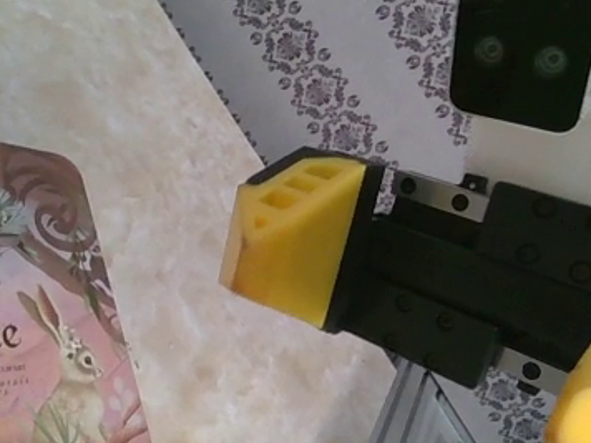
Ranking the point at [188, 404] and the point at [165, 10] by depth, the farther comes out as the point at [165, 10].
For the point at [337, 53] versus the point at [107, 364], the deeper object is the point at [337, 53].
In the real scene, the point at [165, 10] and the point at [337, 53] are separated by 214 mm, point to point.
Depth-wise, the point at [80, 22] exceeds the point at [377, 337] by 344 mm.
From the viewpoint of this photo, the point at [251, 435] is 505 mm away.
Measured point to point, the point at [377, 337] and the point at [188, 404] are 274 mm apart.
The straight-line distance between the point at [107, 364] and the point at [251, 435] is 221 mm.
